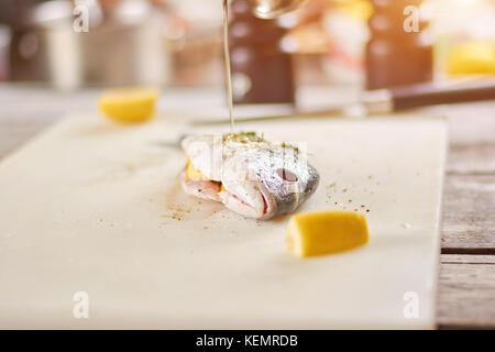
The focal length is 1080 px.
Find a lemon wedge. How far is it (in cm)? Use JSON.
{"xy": [326, 232], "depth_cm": 79.6}
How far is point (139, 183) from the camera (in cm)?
99.4
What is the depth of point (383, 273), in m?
0.767
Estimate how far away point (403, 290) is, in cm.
74.6
